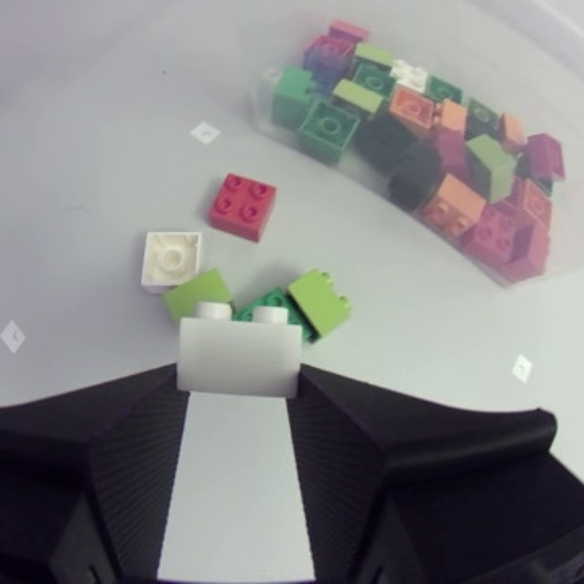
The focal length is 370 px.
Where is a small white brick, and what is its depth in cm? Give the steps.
Location: (171, 257)
Opposite edges: (143, 262), (200, 262)
Apparent size = 200 - 143 = 57 px
Real size ≈ 3.2 cm
Depth = focal length × real size / apparent size = 370 × 3.2 / 57 = 20.8 cm
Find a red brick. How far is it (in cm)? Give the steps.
Location: (242, 205)
Opposite edges: (231, 232), (251, 179)
Apparent size = √((251 - 231)² + (232 - 179)²) = 57 px
Real size ≈ 3.5 cm
Depth = focal length × real size / apparent size = 370 × 3.5 / 57 = 22.7 cm
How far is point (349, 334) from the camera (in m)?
0.21
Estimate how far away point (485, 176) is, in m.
0.15
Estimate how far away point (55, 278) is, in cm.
22.4
